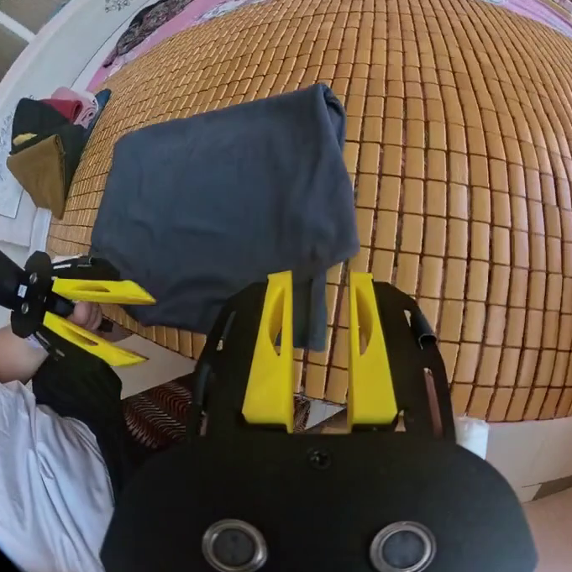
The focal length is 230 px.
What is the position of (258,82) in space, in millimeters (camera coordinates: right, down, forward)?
(-51, -286, 260)

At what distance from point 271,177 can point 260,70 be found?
21.1 cm

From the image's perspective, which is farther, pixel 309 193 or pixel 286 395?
pixel 309 193

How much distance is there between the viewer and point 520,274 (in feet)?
0.453

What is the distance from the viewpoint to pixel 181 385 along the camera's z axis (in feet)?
1.559

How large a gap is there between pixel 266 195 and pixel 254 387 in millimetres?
200

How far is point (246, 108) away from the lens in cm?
25.3

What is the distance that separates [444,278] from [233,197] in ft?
0.733

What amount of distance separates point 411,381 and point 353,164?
0.666 feet

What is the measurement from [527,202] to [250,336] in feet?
0.860

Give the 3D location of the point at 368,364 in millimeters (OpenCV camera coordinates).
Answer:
(26, 25, 70)

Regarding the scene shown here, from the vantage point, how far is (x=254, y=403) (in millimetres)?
64

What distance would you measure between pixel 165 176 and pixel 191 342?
225 mm

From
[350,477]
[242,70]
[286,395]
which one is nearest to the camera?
[350,477]

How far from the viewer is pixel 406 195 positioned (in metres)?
0.180

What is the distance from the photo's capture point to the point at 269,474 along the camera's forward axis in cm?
4.4

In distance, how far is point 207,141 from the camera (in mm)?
270

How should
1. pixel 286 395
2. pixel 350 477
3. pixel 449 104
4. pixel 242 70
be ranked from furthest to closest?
1. pixel 242 70
2. pixel 449 104
3. pixel 286 395
4. pixel 350 477

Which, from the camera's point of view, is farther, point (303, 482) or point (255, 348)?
point (255, 348)

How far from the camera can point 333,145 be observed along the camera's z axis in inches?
7.72

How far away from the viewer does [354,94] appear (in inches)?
8.03

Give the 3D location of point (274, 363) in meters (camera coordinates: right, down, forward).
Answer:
(-0.004, 0.025, 0.074)

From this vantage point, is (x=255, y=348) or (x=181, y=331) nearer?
(x=255, y=348)
